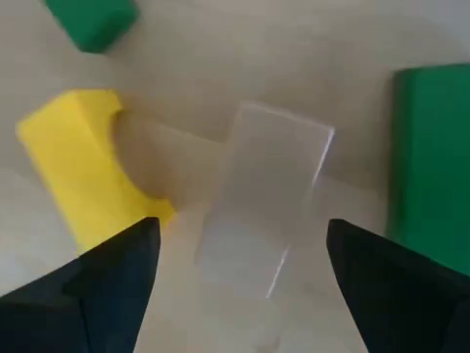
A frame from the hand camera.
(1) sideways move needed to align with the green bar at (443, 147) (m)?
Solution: Right 0.058 m.
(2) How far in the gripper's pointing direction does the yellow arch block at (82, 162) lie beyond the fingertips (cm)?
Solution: Approximately 1.4 cm.
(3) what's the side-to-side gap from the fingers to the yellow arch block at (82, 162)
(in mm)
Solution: Left 60 mm.
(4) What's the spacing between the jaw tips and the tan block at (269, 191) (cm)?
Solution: Approximately 1.5 cm.
